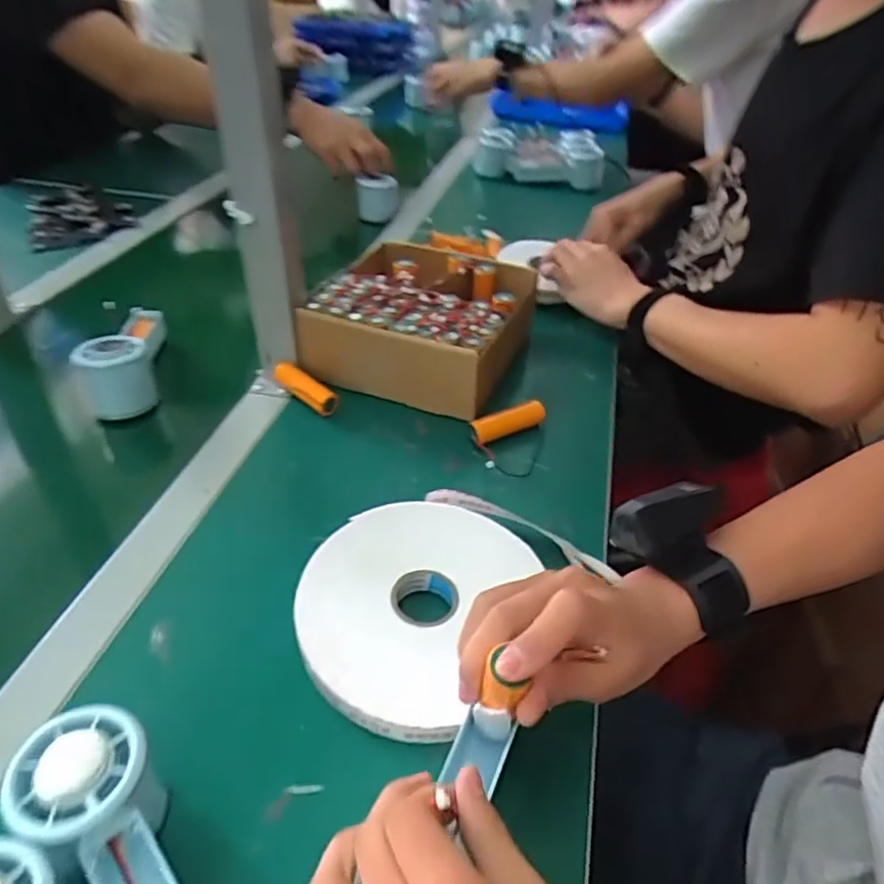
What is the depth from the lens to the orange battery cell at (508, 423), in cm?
57.0
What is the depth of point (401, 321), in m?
0.61
